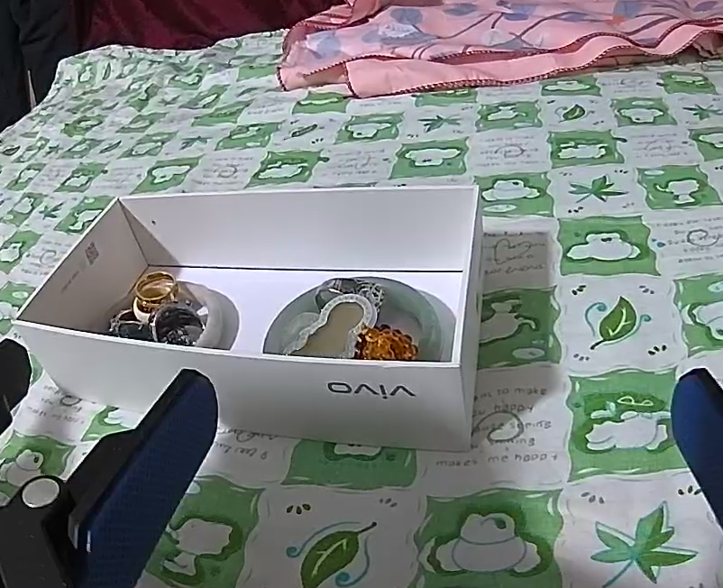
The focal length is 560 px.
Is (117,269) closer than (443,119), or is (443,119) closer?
(117,269)

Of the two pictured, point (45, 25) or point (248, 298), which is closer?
point (248, 298)

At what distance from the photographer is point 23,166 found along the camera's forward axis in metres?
0.46

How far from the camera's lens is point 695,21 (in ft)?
1.21

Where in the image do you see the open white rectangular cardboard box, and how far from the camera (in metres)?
(269, 317), 0.246 metres

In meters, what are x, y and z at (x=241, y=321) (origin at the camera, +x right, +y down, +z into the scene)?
(-0.055, 0.013, 0.248)

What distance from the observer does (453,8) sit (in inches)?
19.79

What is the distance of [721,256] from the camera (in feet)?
0.69

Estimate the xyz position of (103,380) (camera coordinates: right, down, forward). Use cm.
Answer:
(-10.5, 3.7, 20.6)

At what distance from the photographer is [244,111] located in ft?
1.40

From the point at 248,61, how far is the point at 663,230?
0.45 metres

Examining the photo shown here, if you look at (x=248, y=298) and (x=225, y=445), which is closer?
(x=225, y=445)

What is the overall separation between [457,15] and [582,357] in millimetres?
404

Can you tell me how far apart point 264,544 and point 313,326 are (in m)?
0.08

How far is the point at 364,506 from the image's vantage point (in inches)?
6.69

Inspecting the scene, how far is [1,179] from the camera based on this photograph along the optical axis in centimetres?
45.1

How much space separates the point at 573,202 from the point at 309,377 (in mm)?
174

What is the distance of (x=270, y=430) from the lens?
0.640ft

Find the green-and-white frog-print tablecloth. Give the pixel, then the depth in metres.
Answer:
[476, 552], 0.149 metres
